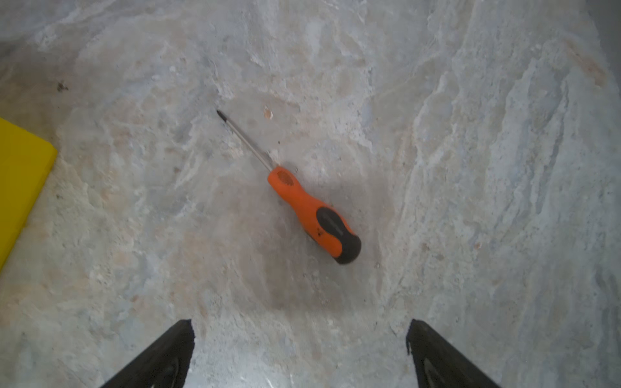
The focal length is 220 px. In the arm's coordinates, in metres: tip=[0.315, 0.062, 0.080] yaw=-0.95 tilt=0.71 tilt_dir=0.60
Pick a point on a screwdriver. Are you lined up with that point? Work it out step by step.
Screwdriver: at (326, 227)
Spot straight below the gripper: (296, 303)
Gap right in the image ≈ 0.020 m
Gap up in the image ≈ 0.048 m
Image right, in the arm's axes = (cos(yaw), sin(yaw)) = (cos(-0.95), sin(-0.95)) = (0.582, -0.813)
Image up, in the arm's axes = (-sin(yaw), cos(yaw)) = (0.813, 0.582)
Move = gap right × image right + gap up × image up = 0.020 × (0.582, -0.813) + 0.048 × (0.813, 0.582) = (0.051, 0.012) m
New position = tip + move = (0.315, 0.062) + (0.051, 0.012) = (0.366, 0.074) m
Length of the move = √(0.051² + 0.012²) = 0.052 m
Lined up (within 0.02 m)? 0.052 ≥ 0.02, so no
